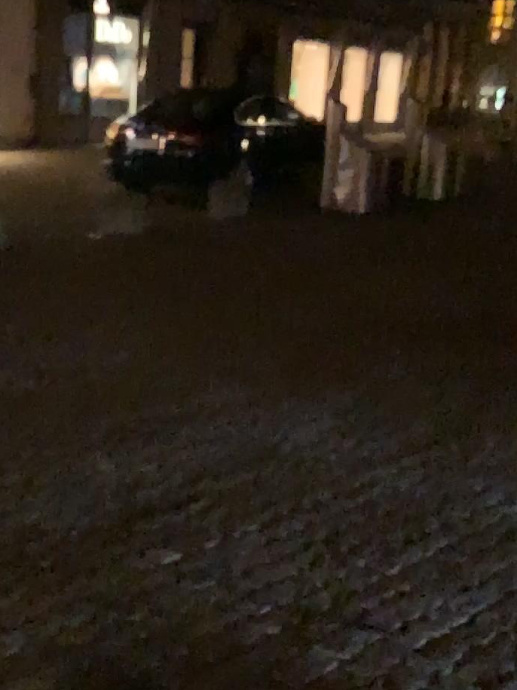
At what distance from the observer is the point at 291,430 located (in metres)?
4.93

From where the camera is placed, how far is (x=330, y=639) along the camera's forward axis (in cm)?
308

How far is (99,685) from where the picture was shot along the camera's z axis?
276 centimetres

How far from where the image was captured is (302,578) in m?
3.47

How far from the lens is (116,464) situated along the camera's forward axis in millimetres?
4365

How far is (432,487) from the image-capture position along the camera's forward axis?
4352mm
